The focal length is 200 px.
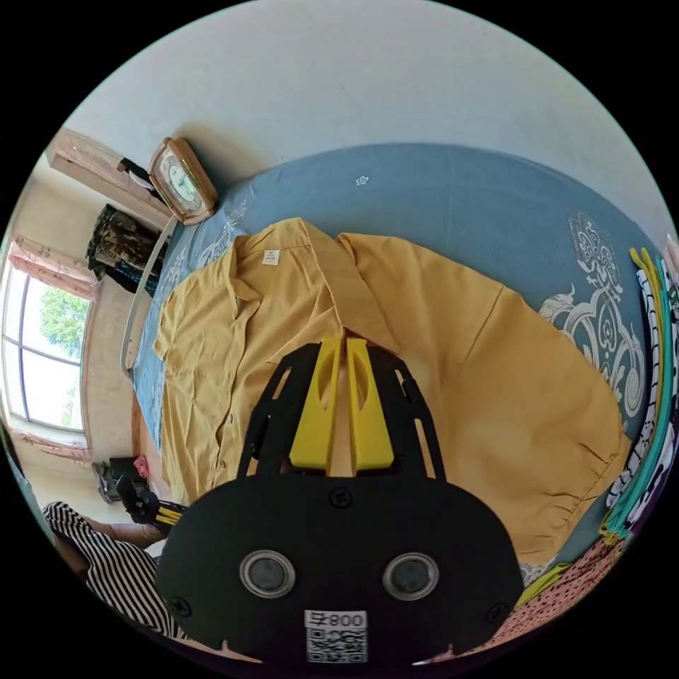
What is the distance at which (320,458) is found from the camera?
5.9 centimetres

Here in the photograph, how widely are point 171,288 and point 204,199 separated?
364 millimetres

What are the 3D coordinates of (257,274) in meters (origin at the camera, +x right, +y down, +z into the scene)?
(-0.155, -0.126, 0.332)

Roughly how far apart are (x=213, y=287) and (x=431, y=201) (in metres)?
0.472

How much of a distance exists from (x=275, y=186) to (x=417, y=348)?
0.522 meters

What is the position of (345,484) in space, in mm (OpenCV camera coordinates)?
(1, 39, 47)

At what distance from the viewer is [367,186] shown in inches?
10.81

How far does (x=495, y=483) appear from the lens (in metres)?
0.134

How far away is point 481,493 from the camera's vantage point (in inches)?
5.44

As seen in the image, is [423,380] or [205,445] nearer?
[423,380]

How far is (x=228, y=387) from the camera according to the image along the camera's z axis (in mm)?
322

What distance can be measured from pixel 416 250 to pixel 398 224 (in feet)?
0.200

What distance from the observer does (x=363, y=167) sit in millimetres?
287

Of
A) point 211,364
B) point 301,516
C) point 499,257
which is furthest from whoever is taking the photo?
point 211,364

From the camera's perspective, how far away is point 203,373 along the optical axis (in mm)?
369

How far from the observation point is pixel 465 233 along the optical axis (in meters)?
0.200

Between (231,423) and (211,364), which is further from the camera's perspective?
(211,364)

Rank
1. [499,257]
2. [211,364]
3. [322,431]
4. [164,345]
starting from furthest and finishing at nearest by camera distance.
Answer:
[164,345] → [211,364] → [499,257] → [322,431]

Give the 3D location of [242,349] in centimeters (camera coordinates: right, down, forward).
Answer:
(-17.2, 1.1, 31.9)

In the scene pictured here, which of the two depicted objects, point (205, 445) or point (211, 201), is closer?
point (205, 445)

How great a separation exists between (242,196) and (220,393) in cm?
57.7

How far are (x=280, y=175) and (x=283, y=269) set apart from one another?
35.2 centimetres

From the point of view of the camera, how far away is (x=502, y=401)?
15.3 cm
